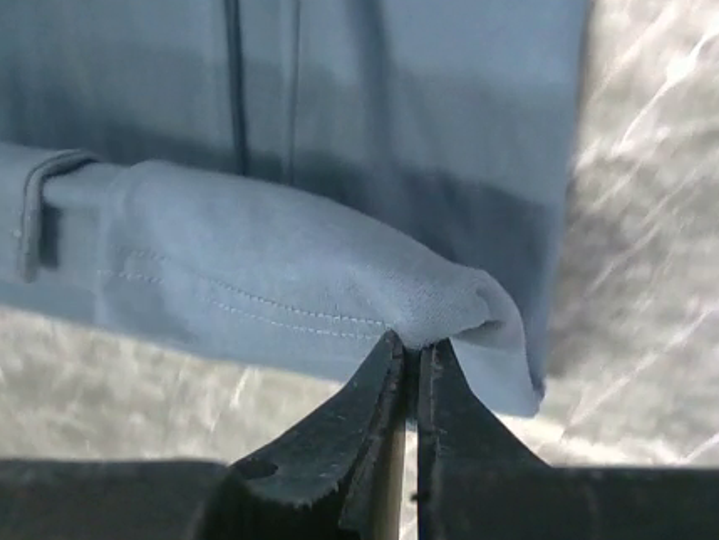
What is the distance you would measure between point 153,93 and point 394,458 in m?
0.202

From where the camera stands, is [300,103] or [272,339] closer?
[272,339]

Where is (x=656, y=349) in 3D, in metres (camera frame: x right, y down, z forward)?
(0.105, 0.028, 0.222)

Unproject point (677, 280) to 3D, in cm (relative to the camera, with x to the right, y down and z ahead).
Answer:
(10.7, 0.4, 20.9)

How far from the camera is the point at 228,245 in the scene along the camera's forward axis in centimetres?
17.1

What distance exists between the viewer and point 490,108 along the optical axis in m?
0.210

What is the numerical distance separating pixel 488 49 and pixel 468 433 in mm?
149

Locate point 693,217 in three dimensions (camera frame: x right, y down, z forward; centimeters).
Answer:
(10.7, -1.7, 19.9)

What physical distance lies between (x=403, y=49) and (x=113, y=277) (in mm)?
113

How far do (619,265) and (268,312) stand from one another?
0.120 meters

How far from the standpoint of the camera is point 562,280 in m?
0.226

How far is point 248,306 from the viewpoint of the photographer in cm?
17.2

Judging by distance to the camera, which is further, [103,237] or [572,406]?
[572,406]

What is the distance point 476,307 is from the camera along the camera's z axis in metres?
0.150

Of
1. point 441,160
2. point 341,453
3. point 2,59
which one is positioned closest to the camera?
point 341,453

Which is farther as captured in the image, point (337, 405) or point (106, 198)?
point (106, 198)

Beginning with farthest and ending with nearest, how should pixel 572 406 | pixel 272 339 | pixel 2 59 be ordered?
1. pixel 2 59
2. pixel 572 406
3. pixel 272 339

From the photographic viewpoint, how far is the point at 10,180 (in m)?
0.206

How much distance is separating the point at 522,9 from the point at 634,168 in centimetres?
6.1

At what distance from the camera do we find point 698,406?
0.224 m

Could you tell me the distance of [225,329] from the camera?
0.181m

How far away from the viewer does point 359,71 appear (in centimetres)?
22.3

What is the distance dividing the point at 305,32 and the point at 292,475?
0.184 m
